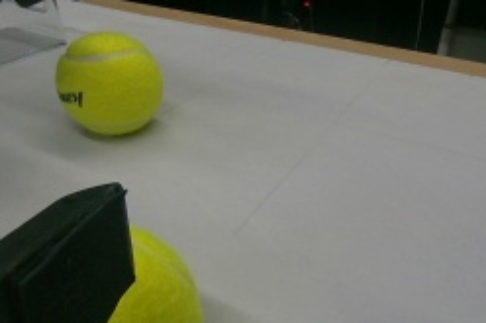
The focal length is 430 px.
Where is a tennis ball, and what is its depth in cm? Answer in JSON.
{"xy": [108, 75], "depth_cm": 25.0}
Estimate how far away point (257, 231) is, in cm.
21.7
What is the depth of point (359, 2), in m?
1.636
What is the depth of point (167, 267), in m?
0.128
